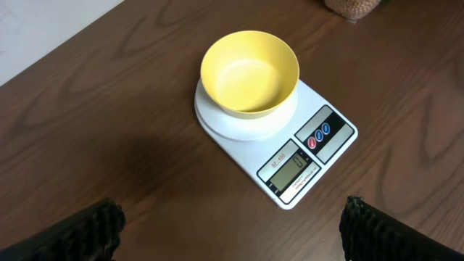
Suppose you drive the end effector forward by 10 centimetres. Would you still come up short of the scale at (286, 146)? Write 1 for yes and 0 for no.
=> 1
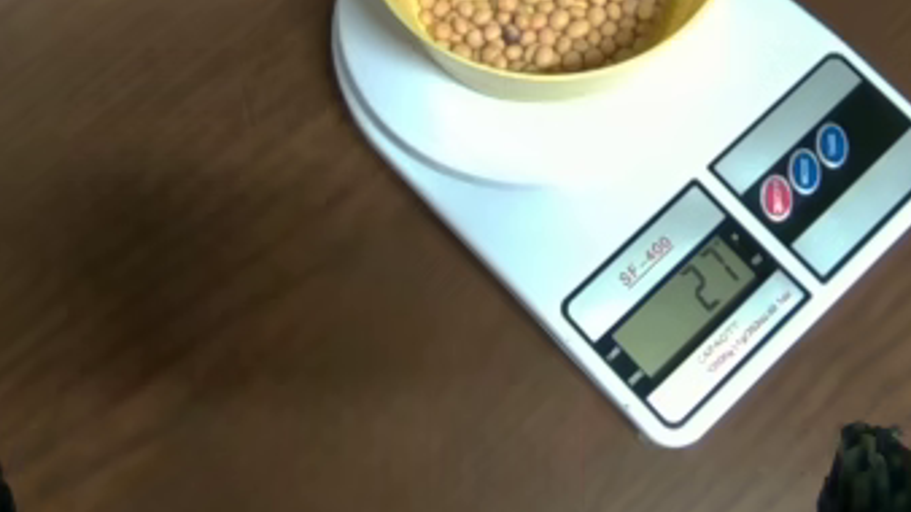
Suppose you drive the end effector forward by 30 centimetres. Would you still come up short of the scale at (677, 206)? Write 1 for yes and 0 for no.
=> 0
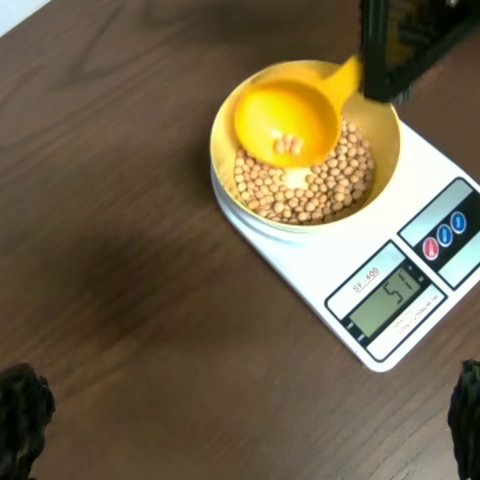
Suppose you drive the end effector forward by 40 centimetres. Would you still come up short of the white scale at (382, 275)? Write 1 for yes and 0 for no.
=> 0
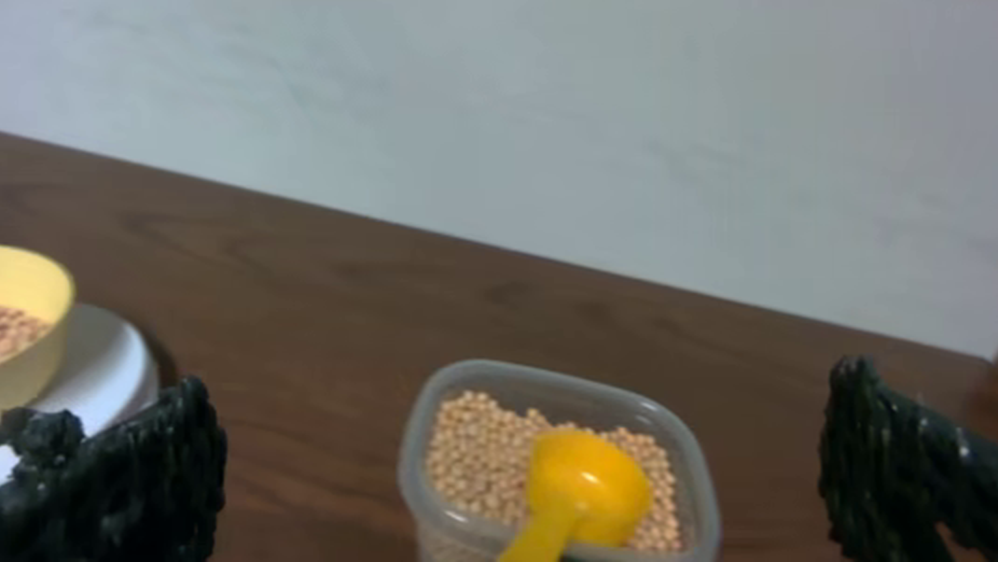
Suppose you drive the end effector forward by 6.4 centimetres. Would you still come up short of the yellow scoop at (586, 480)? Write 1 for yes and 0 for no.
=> 1
